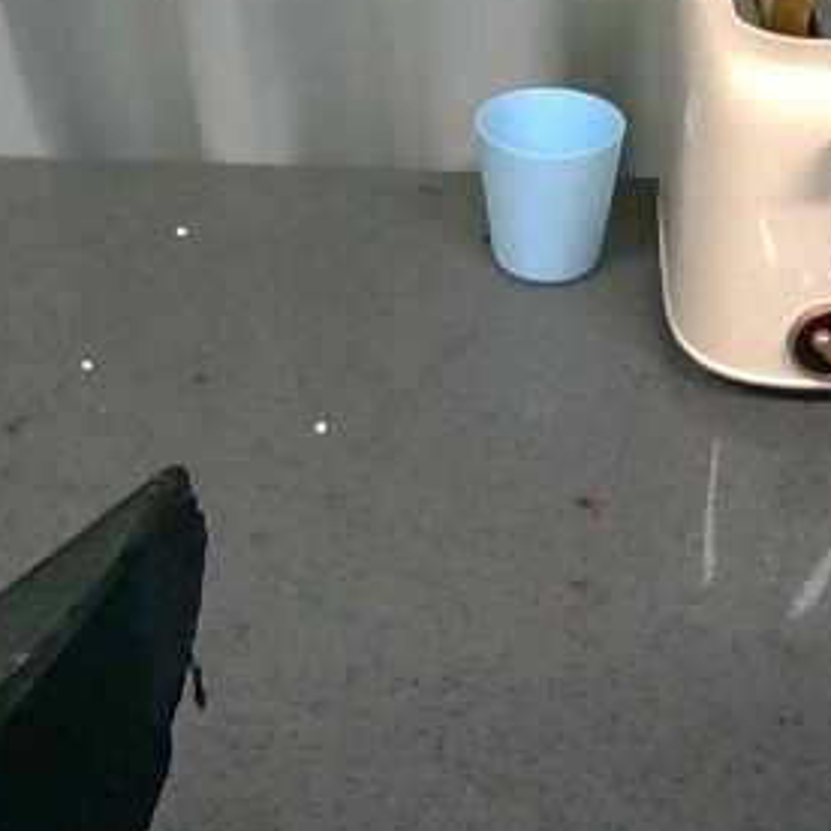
is the blue cup at 549,140 thinner than 4 centimetres across
Write 1 for yes and 0 for no.
Answer: 0
What would a ruler say the blue cup at 549,140 is, lengthwise?
Answer: around 10.3 centimetres
What depth does the camera see the blue cup at 549,140 at?
Answer: around 65.0 centimetres
